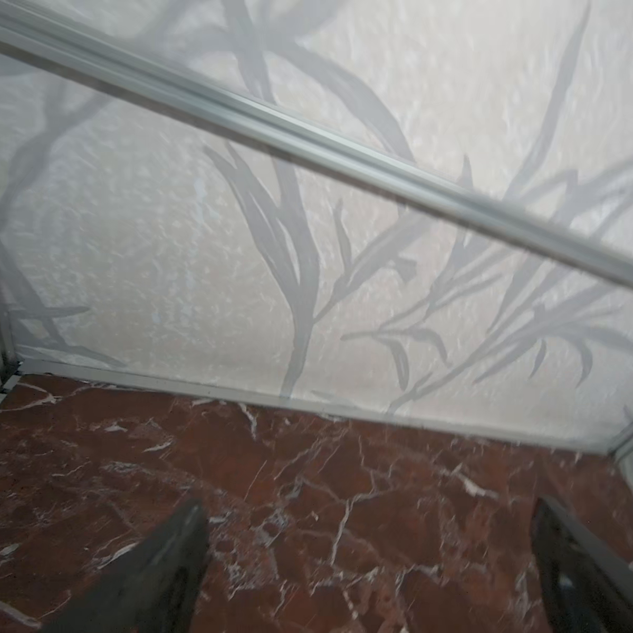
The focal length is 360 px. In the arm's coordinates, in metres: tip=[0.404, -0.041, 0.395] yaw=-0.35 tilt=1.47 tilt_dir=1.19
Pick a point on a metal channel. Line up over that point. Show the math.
Metal channel: at (31, 31)
Spot straight below the gripper: below the image
Error right in the image ≈ -0.299 m
Error up in the image ≈ 0.315 m
Image right, in the arm's axes = (cos(yaw), sin(yaw)) = (cos(-0.35), sin(-0.35)) = (0.939, -0.343)
Image up, in the arm's axes = (-sin(yaw), cos(yaw)) = (0.343, 0.939)
Move = error right · image right + error up · image up = -0.299 · (0.939, -0.343) + 0.315 · (0.343, 0.939) = (-0.173, 0.398) m
Target = tip + move = (0.404, -0.041) + (-0.173, 0.398) = (0.231, 0.357) m
Length of the move = √((-0.173)² + 0.398²) = 0.434 m
Lined up before the move (within 0.02 m)? 0.434 ≥ 0.02, so no
